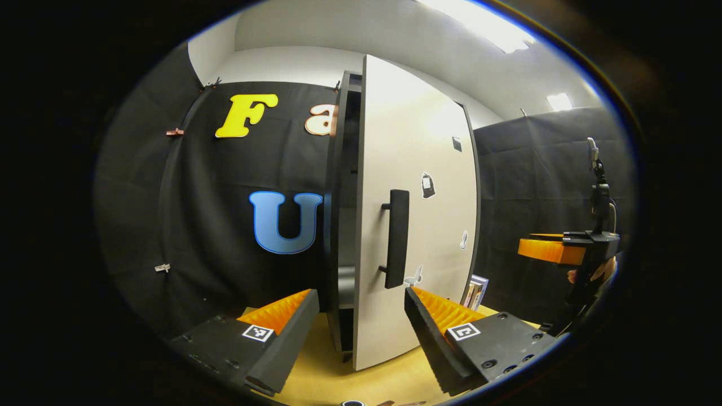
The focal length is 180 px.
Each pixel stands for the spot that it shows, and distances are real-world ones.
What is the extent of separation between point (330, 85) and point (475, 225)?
1048 mm

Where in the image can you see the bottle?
[352, 403]

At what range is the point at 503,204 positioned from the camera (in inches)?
34.63

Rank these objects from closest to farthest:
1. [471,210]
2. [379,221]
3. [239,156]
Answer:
1. [379,221]
2. [471,210]
3. [239,156]

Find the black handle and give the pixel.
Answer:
(397, 237)

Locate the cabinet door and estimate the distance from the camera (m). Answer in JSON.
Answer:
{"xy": [414, 185], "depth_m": 0.294}

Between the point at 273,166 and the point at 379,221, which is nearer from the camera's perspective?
the point at 379,221

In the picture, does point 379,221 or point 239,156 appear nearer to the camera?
point 379,221

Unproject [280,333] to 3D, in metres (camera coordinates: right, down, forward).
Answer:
(-0.043, 0.078, 0.066)

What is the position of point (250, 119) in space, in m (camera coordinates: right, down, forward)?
(-0.521, -0.466, 0.657)

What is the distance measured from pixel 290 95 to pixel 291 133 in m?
0.287

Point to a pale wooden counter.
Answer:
(330, 378)

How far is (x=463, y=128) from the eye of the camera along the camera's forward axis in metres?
0.402

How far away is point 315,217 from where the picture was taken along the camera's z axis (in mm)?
749

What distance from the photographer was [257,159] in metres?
0.673

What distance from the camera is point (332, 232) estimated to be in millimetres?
326

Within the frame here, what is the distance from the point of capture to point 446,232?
337 mm

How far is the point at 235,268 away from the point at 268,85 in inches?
41.99

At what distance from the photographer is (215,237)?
58.6 cm

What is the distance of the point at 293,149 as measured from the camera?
733mm

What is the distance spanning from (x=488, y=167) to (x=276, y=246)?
138.2 cm
